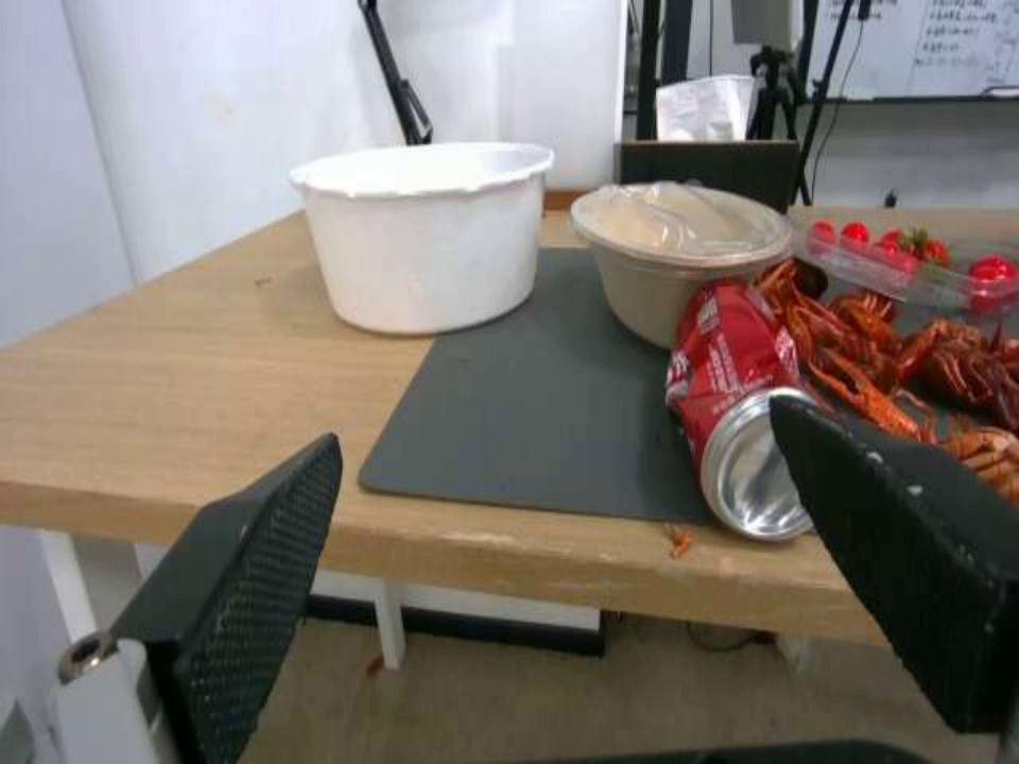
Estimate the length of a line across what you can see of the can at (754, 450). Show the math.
Physical size ≈ 13.0 cm
Opposite edges: (703, 286), (782, 539)
Size in the image = √((782 - 703)² + (539 - 286)²) = 265 px
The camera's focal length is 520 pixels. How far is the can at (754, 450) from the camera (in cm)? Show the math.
Distance from the camera = focal length · physical size / size in the image = 520 · 13.0 / 265 = 25.5 cm
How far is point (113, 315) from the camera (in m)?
0.463
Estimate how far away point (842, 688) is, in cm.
107.4
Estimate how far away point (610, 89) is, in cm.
73.3
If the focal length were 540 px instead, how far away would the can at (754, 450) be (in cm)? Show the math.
Distance from the camera = focal length · physical size / size in the image = 540 · 13.0 / 265 = 26.5 cm
